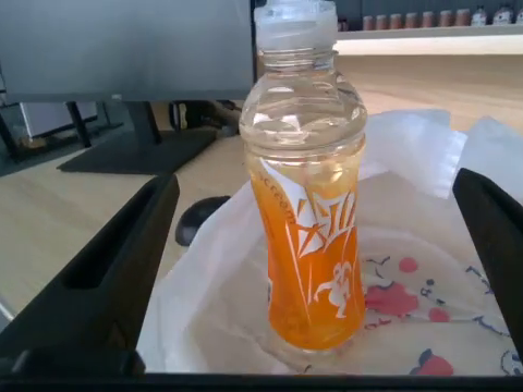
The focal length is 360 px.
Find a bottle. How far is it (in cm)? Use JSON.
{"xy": [302, 120], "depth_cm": 15.4}
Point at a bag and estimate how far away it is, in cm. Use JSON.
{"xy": [436, 332], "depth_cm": 23.3}
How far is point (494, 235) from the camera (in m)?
0.099
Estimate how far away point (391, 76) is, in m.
0.488
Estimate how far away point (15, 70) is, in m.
0.627
